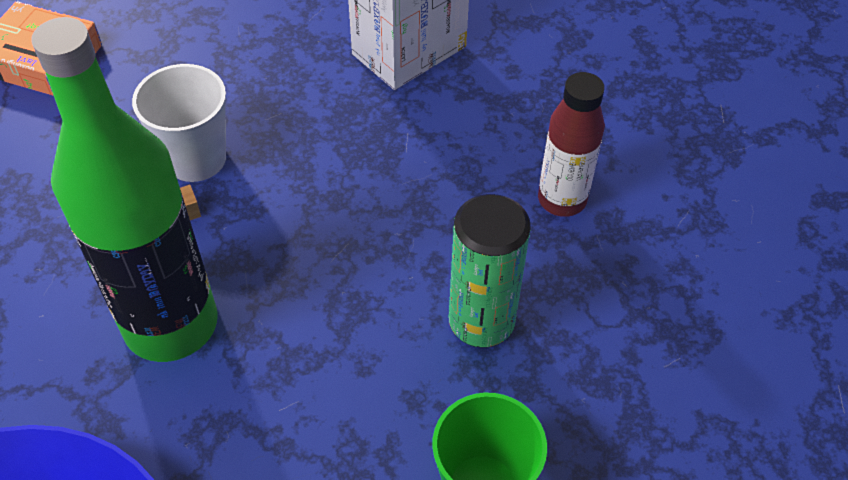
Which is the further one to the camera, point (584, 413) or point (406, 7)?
point (406, 7)

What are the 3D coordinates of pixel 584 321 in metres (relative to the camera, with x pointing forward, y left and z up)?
(0.786, -0.128, -0.065)

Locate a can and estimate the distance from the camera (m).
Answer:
(487,268), 0.677 m

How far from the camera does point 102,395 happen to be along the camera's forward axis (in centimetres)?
74.4

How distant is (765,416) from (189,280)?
0.439 meters

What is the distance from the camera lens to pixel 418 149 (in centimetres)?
89.0

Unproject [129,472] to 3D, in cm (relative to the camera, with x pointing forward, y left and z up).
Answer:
(66.9, 20.1, -15.8)

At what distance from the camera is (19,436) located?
0.680 metres

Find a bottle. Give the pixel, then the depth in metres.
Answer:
[124,205], 0.609 metres

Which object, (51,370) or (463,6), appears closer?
(51,370)

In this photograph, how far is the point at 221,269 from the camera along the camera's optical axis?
81.2 centimetres

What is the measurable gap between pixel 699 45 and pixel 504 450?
0.489 metres

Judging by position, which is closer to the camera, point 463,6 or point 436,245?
point 436,245

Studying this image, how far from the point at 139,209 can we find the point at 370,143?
1.032 feet

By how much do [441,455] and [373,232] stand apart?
23.9 centimetres

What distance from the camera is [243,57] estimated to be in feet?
3.142

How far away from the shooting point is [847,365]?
30.10 inches

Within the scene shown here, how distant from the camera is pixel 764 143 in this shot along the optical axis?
2.948 ft

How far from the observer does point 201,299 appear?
73.5 centimetres
